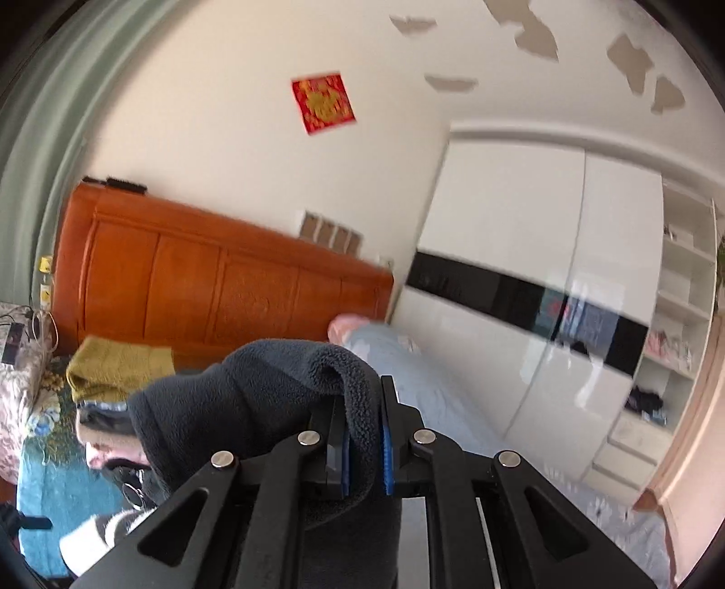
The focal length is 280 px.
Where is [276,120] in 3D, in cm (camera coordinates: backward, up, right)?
(-101.6, 87.2, -38.8)

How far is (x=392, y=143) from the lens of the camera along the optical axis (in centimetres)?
146.8

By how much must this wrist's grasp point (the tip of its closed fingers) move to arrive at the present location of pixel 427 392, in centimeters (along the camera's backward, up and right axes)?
(-81.3, -25.5, 23.9)

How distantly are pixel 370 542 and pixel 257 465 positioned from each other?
0.246 feet

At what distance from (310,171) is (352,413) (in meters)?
1.353

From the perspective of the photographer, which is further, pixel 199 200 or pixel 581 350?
pixel 581 350

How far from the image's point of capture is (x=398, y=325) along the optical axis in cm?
192.2

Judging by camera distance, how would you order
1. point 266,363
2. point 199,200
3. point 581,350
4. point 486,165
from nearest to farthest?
point 266,363, point 199,200, point 581,350, point 486,165

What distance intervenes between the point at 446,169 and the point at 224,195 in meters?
1.546

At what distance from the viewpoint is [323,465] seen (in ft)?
0.234

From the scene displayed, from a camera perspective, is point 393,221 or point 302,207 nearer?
point 302,207

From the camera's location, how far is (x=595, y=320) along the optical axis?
110.6 centimetres

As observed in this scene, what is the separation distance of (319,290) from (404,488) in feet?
4.107

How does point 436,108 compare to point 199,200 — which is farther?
point 436,108

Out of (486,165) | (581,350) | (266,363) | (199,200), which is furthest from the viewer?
(486,165)

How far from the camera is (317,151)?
1.204 meters

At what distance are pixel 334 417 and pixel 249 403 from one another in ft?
0.120

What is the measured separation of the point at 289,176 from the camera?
3.818 ft

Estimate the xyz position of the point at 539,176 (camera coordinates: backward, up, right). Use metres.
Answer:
(-1.354, 0.862, 1.143)

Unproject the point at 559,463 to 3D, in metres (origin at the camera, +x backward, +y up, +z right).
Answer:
(-1.087, -0.862, 1.119)

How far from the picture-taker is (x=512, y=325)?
1.426 m

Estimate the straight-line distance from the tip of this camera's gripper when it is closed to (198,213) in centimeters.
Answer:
100.6

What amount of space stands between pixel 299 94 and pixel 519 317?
1.668 meters

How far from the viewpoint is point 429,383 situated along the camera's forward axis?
973mm

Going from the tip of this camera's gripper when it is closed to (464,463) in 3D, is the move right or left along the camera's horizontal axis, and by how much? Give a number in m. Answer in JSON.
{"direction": "right", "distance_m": 0.027}

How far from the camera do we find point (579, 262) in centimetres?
119.1

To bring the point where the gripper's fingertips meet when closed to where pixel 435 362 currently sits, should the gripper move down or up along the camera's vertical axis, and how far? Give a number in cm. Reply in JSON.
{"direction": "down", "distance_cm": 18.0}
